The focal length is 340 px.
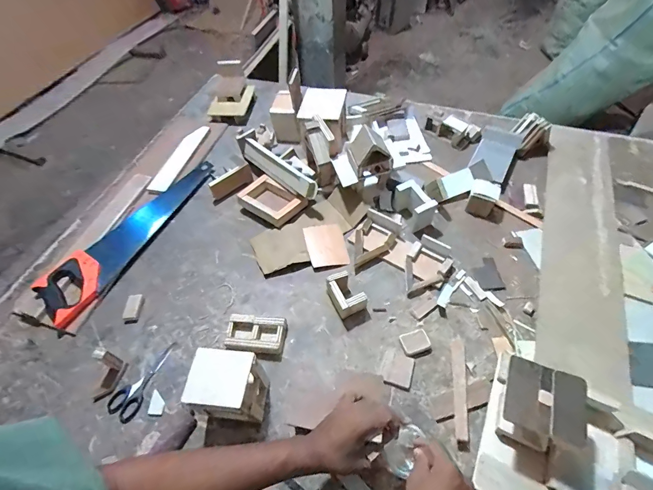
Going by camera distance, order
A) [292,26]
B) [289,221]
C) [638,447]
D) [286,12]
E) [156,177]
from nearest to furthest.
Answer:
[638,447] < [289,221] < [156,177] < [286,12] < [292,26]

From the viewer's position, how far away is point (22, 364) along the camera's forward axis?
0.707 m

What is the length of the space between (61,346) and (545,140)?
131.5 centimetres

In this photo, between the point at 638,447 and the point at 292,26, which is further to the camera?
the point at 292,26

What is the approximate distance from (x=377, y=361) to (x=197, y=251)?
0.498 m

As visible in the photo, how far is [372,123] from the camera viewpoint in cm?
104.5

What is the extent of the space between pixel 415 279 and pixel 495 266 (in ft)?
0.643

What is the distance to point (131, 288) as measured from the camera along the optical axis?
0.789 meters

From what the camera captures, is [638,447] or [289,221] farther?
[289,221]

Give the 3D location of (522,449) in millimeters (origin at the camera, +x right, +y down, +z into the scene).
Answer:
(310, 323, 544)

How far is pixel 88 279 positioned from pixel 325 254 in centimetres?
54.7

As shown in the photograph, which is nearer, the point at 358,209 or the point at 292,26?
the point at 358,209

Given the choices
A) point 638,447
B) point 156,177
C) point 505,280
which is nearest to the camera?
point 638,447

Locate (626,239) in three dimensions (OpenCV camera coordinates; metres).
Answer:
(0.707, -0.014, 0.813)

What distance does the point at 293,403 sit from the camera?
627 mm

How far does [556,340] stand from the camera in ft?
2.147

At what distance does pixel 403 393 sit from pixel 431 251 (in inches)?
12.23

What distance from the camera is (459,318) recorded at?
718 millimetres

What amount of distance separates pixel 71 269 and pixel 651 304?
127.8cm

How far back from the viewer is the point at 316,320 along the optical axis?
0.727m

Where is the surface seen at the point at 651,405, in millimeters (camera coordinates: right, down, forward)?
(573, 283, 607)

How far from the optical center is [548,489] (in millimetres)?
510

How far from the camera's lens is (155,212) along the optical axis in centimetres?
92.4
